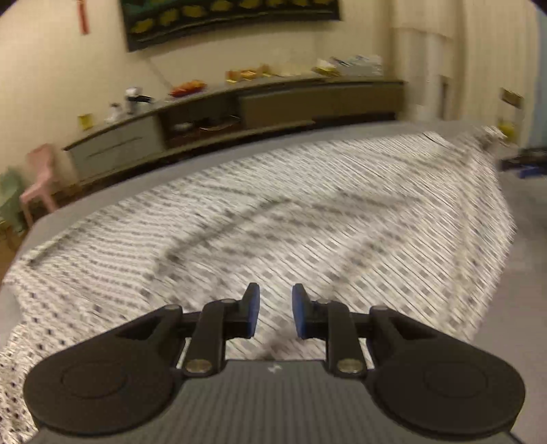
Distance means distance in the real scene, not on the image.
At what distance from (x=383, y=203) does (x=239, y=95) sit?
4.234 ft

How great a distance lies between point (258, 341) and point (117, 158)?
150.0 cm

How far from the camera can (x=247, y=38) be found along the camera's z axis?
1.311 metres

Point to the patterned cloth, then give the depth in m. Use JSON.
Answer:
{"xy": [274, 222], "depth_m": 0.279}

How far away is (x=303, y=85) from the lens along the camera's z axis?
1.332 meters

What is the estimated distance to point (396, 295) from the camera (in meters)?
0.192

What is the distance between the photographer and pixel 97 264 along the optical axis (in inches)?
10.25

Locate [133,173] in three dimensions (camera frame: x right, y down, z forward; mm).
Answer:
(-922, -377, 1446)

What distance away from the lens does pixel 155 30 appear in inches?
40.85

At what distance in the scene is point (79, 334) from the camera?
186 millimetres

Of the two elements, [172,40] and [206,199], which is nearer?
[206,199]

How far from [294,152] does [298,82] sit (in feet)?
3.893

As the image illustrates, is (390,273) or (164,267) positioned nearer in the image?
(390,273)

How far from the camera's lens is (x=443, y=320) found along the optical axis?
16.7cm

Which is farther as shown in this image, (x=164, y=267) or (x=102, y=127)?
(x=102, y=127)

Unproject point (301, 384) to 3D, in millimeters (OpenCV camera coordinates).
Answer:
(6, 38, 55)

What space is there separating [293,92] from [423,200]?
128.5 cm

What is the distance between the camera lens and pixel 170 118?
1.407 meters

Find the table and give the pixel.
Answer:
(513, 307)
